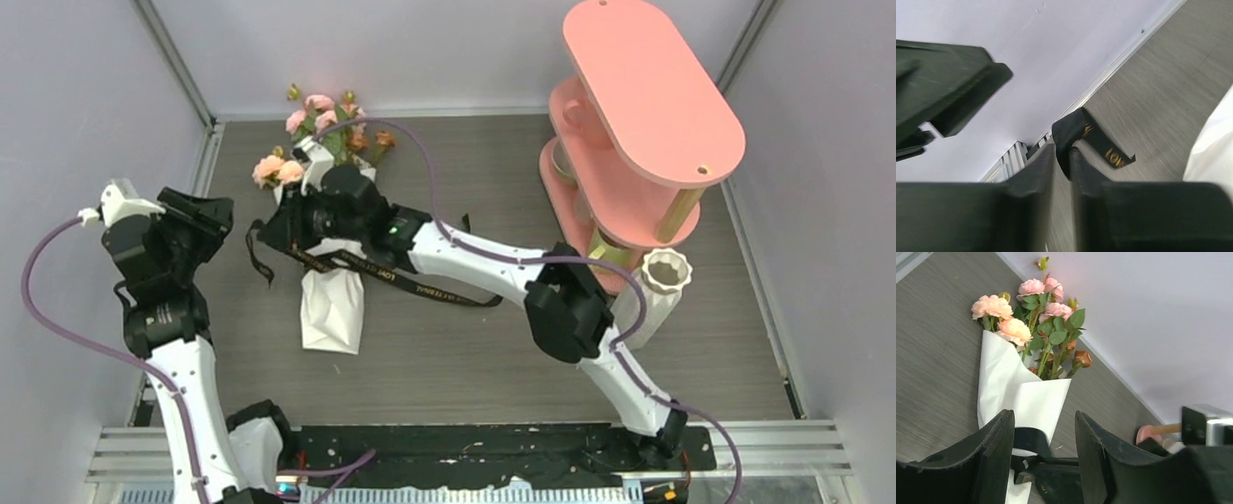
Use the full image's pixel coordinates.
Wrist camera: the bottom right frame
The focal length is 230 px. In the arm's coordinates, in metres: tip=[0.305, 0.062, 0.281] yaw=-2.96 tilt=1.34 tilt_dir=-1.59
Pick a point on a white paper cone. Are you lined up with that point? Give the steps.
White paper cone: pixel (1008, 386)
Spot straight below the gripper: (930, 451)
Offset right in the picture ≈ 0.096 m
Offset up in the picture ≈ 0.113 m
Picture right, in the arm's axes = (cos(yaw), sin(yaw)) = (cos(-2.96), sin(-2.96)) = (-0.984, -0.181)
Picture up, in the arm's axes = (-sin(yaw), cos(yaw)) = (0.181, -0.984)
Move = offset right · picture right + offset up · picture up = 0.096 · (-0.984, -0.181) + 0.113 · (0.181, -0.984) = (-0.074, -0.129) m
New position = tip + move = (0.305, 0.062) + (-0.074, -0.129) = (0.231, -0.067) m
Length of the move = √((-0.074)² + (-0.129)²) = 0.149 m
Lined up (within 0.02 m)? 0.149 ≥ 0.02, so no
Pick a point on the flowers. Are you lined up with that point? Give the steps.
Flowers: pixel (1037, 323)
Spot straight below the gripper: (930, 451)
Offset right in the picture ≈ 0.172 m
Offset up in the picture ≈ 0.300 m
Picture right, in the arm's axes = (cos(yaw), sin(yaw)) = (cos(-2.96), sin(-2.96)) = (-0.984, -0.181)
Picture up, in the arm's axes = (-sin(yaw), cos(yaw)) = (0.181, -0.984)
Move = offset right · picture right + offset up · picture up = 0.172 · (-0.984, -0.181) + 0.300 · (0.181, -0.984) = (-0.115, -0.326) m
New position = tip + move = (0.305, 0.062) + (-0.115, -0.326) = (0.190, -0.264) m
Length of the move = √((-0.115)² + (-0.326)²) = 0.346 m
Lined up (within 0.02 m)? 0.346 ≥ 0.02, so no
